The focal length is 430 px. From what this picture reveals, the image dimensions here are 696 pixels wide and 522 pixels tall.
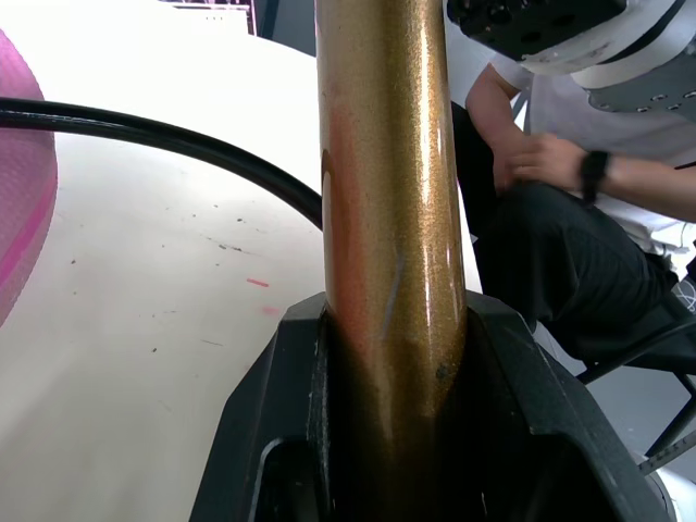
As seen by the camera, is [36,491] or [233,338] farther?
[233,338]

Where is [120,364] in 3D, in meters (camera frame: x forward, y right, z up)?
(0.159, -0.086, -0.036)

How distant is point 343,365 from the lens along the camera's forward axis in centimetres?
7.1

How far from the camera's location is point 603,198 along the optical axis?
75.7 centimetres

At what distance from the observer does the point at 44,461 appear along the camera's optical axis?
127 millimetres

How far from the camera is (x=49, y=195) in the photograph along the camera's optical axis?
0.13 meters

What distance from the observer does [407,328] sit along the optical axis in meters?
0.07

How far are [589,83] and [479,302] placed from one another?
6.08 inches

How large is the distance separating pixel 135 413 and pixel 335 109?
4.98 inches

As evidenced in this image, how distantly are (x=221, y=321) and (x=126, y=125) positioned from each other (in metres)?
0.09

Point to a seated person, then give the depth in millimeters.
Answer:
(567,196), 724 millimeters

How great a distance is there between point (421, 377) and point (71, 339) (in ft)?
0.49

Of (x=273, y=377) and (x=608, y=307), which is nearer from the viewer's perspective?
(x=273, y=377)

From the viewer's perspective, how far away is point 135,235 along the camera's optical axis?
21.7 centimetres

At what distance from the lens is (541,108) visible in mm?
813

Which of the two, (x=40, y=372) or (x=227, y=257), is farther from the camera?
(x=227, y=257)

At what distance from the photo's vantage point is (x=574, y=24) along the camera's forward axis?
0.451 ft

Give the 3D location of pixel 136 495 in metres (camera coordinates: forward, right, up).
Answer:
(0.127, -0.064, -0.067)
